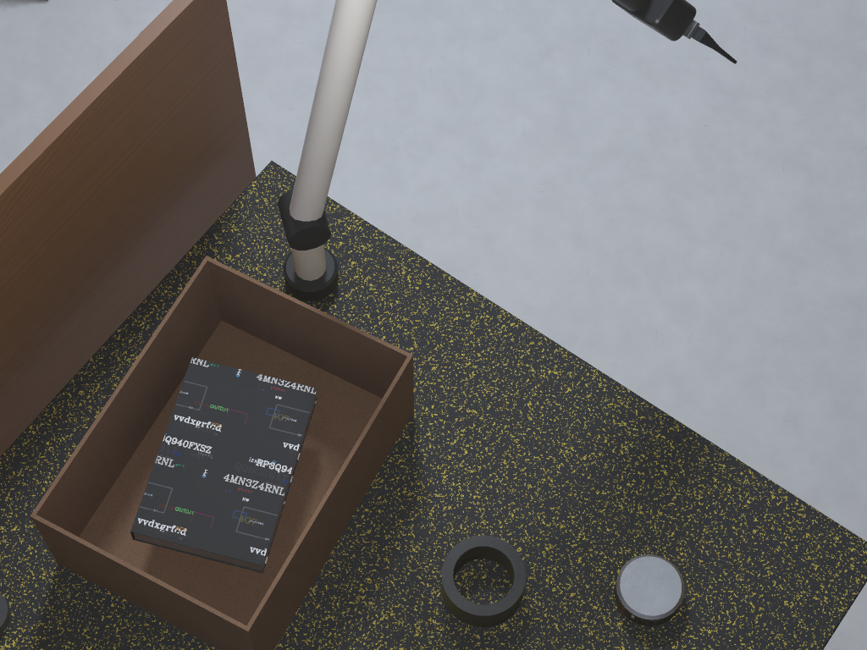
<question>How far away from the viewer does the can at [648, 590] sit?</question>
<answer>2.13 metres</answer>
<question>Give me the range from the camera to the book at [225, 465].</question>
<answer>2.13 metres</answer>
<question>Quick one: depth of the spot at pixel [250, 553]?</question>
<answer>2.08 metres</answer>
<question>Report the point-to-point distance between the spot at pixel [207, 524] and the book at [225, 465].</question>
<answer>0.08 metres</answer>
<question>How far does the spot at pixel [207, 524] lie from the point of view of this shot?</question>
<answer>2.09 metres</answer>
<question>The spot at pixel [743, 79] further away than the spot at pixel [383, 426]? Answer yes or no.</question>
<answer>Yes</answer>
